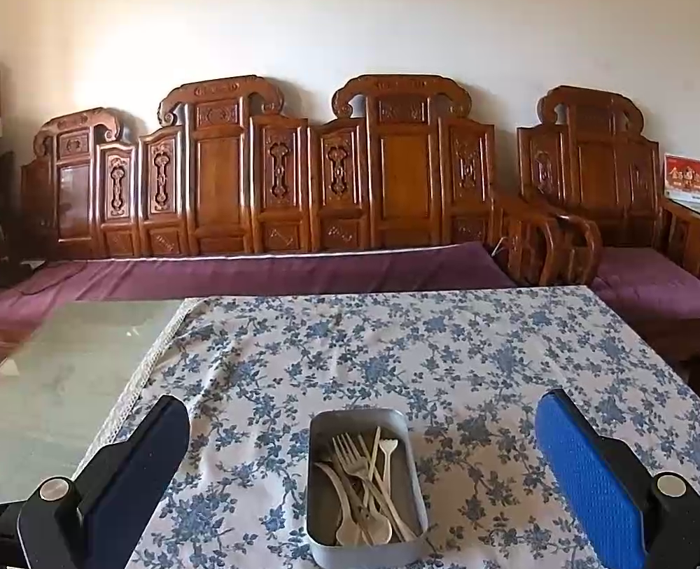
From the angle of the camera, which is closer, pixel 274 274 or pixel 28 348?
pixel 28 348

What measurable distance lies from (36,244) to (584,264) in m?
2.204

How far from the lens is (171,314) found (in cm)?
92.6

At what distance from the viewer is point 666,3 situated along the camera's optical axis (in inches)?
49.38

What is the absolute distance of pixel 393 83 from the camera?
1.476 m

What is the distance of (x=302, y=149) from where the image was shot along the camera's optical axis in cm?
155.0

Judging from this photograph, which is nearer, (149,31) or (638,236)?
(149,31)

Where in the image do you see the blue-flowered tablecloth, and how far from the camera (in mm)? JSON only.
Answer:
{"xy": [475, 360], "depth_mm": 733}

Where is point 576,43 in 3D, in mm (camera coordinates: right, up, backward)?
(930, 996, -1394)

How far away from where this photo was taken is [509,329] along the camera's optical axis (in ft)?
2.692

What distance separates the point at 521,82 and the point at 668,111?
77.3 centimetres

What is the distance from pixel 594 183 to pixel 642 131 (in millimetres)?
391

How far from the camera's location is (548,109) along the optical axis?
1.481 metres

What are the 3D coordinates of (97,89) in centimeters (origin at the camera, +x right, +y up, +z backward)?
(-110.9, 84.2, -150.5)

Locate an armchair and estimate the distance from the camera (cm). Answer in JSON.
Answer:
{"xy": [629, 234], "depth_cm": 154.3}

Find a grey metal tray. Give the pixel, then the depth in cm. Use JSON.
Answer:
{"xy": [336, 553], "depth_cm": 36.4}

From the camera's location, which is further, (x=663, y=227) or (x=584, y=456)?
(x=663, y=227)

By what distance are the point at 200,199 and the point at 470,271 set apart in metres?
1.043

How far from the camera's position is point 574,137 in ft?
4.904

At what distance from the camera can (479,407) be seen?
61.5cm

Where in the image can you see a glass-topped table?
[35,402]
